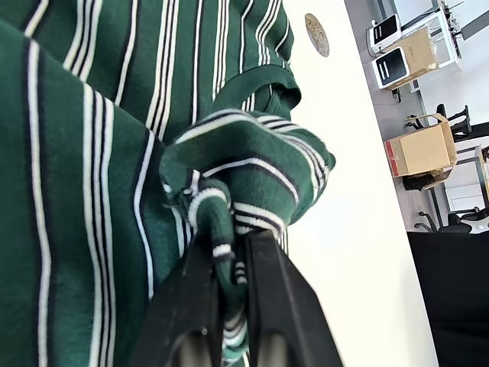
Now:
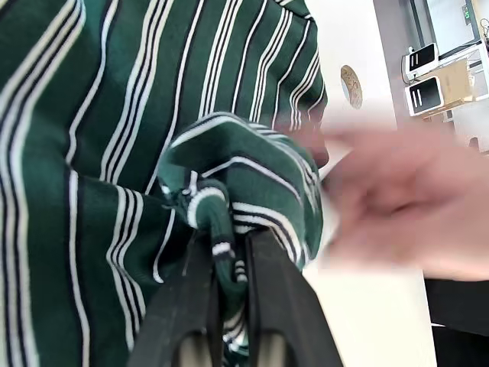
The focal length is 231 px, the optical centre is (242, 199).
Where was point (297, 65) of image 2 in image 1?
[259, 2]
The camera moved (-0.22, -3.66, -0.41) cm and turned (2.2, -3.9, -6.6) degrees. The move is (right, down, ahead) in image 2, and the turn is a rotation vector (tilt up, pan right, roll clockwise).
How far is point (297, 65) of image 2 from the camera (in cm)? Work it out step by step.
In image 1: (259, 2)
Lens distortion: small
Without the rotation = (259, 2) rotated by (-2.2, 3.9, 6.6) degrees = (296, 19)
Shift in y = 19 - 65 = -46 px
Pixels from centre = 19 - 199 = -180 px
Depth = (focal length · move down - pixels from centre · move ahead) / shift = (231 · (-3.66) - (-180) · (-0.41)) / (-46) = (-845.46 - 73.8) / (-46) = -919.26 / (-46) = 20.0 cm
